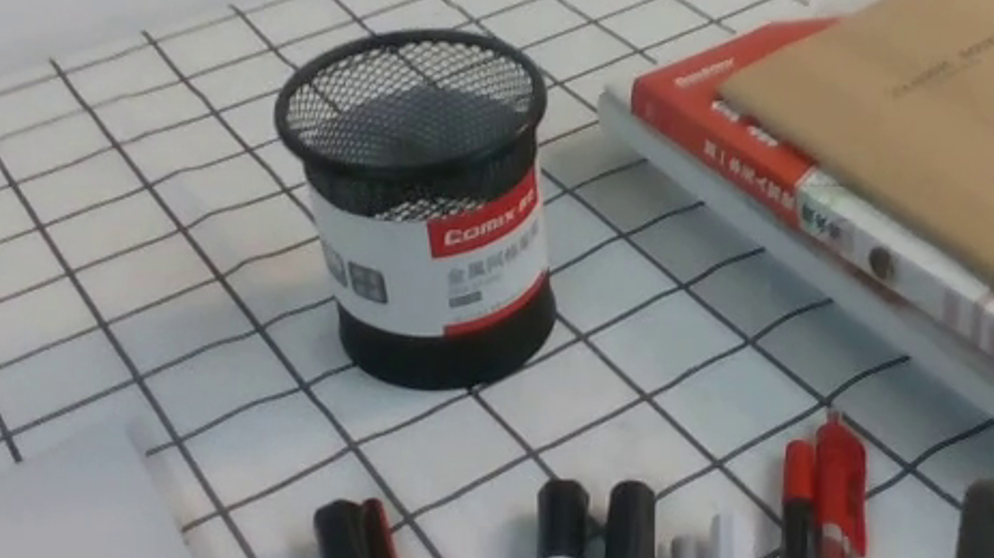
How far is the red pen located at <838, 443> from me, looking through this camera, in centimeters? Roughly 42.4 cm.
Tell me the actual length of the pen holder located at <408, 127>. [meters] I'd put the pen holder located at <408, 127> at 0.126 m.
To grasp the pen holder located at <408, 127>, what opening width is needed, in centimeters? About 7.6 cm, judging by the image.
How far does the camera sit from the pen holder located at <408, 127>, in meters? Roughly 0.464 m.
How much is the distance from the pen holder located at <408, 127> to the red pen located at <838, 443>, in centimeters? Close to 18.5 cm.
